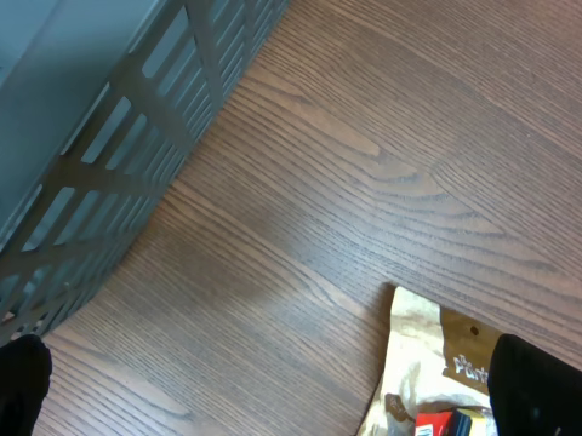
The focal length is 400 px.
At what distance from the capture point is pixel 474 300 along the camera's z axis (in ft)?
1.17

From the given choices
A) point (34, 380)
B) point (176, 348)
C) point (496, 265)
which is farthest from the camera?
point (496, 265)

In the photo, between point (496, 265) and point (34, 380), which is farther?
point (496, 265)

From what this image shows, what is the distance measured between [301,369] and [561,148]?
304 mm

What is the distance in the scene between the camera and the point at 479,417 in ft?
1.01

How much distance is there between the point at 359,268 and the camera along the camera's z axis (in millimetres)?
349

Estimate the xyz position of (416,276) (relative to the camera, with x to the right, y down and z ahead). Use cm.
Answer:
(10.9, 5.2, 35.3)

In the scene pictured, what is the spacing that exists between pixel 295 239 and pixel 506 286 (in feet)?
0.63

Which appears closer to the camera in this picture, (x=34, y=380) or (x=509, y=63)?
(x=34, y=380)

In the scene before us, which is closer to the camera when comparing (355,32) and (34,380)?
(34,380)

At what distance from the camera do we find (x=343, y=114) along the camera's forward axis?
0.35 m

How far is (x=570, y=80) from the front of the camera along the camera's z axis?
0.37m

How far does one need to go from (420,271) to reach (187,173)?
221mm

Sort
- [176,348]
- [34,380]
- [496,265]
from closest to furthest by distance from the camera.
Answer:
1. [34,380]
2. [176,348]
3. [496,265]

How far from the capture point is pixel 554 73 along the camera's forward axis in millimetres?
366

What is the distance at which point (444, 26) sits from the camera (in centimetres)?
35.8

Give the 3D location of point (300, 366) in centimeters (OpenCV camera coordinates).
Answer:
(0.7, 13.0, 34.4)

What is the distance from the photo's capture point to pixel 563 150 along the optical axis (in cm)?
36.5

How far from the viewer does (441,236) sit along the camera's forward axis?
355 millimetres

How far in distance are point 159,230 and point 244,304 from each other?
0.10 meters

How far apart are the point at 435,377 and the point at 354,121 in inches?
8.78

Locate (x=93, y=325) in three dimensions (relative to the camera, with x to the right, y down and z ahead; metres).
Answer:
(-0.172, 0.094, 0.331)

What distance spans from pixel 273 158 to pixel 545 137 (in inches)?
9.56
